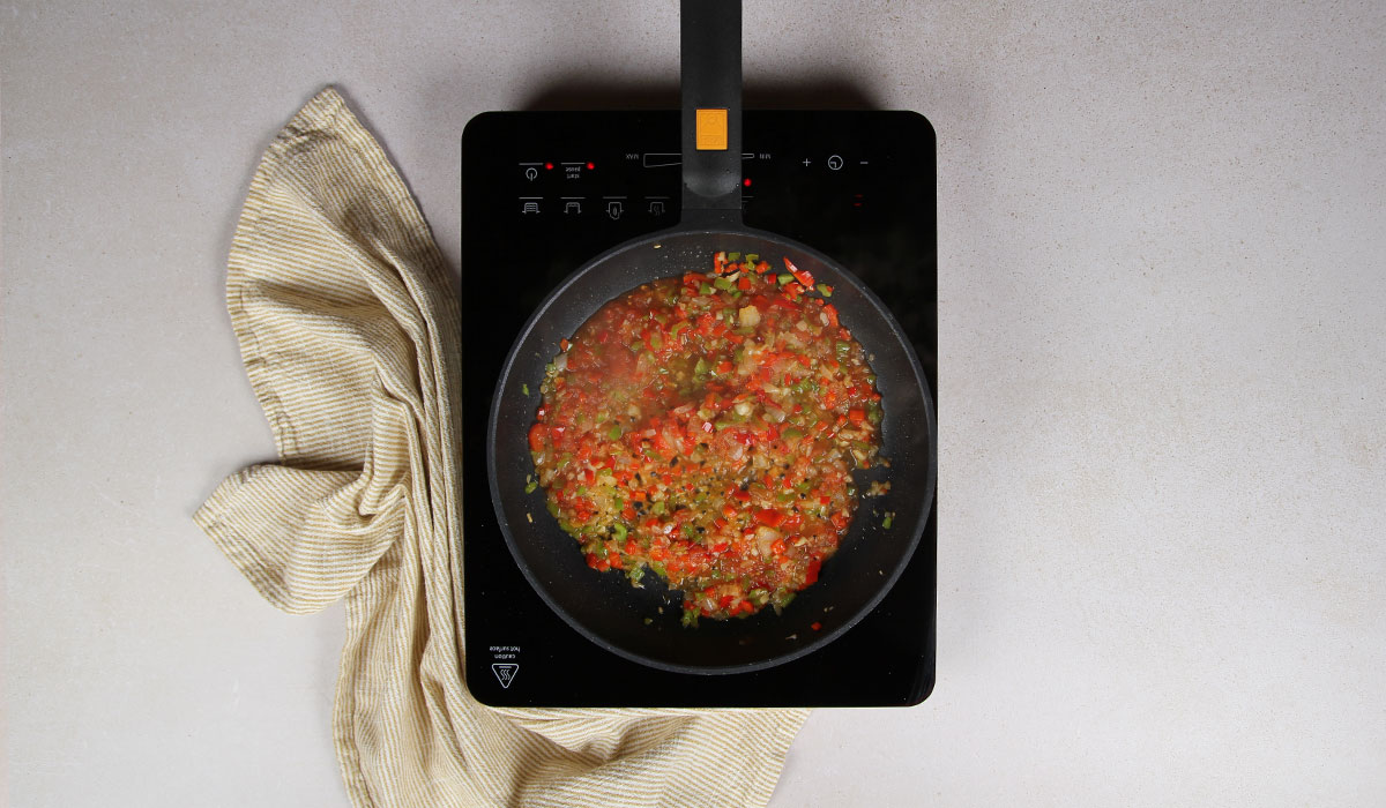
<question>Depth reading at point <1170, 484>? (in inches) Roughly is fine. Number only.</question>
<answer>26</answer>
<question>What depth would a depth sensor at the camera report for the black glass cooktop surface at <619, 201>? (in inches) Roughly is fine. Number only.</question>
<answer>24</answer>
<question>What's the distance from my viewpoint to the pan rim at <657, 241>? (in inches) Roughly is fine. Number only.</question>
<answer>23</answer>
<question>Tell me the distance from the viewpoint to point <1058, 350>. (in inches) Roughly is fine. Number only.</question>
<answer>26</answer>
